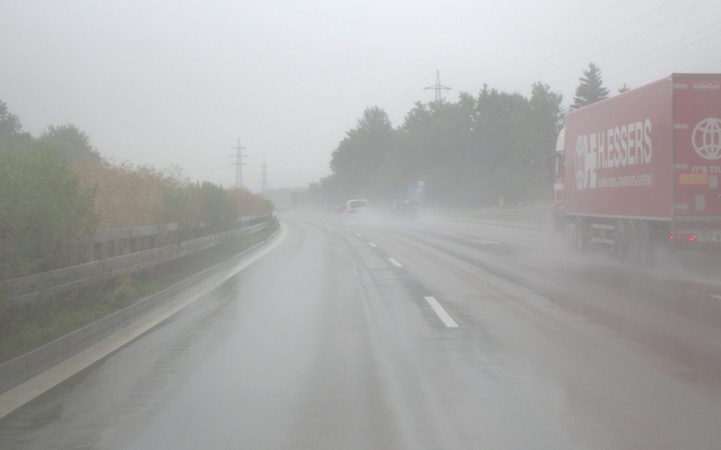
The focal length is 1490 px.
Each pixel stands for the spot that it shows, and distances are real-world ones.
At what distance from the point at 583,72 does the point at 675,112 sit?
6.30ft

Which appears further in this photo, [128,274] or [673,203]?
[673,203]

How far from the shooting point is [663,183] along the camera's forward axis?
28.6m

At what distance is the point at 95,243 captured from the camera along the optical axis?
20.0 meters

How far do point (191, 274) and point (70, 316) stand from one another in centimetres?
1201

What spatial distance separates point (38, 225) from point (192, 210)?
18.0m

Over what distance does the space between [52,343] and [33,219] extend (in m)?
1.23

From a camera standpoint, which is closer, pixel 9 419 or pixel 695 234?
pixel 9 419

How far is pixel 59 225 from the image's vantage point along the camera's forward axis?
55.4 ft

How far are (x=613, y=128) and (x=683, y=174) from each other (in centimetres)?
159

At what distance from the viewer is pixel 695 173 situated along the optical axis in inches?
1121

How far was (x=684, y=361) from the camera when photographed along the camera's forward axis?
93.4 feet

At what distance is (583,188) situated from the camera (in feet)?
94.5

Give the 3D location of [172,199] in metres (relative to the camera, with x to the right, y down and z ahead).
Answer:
(-4.08, -0.54, 32.21)

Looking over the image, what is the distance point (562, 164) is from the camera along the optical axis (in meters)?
28.8

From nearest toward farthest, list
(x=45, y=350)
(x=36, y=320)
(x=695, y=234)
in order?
1. (x=45, y=350)
2. (x=36, y=320)
3. (x=695, y=234)

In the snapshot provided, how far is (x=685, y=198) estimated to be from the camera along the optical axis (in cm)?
2859

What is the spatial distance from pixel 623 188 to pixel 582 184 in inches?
30.5

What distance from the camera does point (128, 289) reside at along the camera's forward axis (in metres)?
20.3

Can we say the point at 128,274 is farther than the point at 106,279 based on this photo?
Yes

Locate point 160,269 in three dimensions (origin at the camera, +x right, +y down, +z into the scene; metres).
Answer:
(-2.99, 0.66, 22.28)

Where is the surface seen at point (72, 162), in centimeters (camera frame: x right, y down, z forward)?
(-357, -77, 1845)

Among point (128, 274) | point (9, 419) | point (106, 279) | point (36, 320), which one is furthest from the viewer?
point (128, 274)
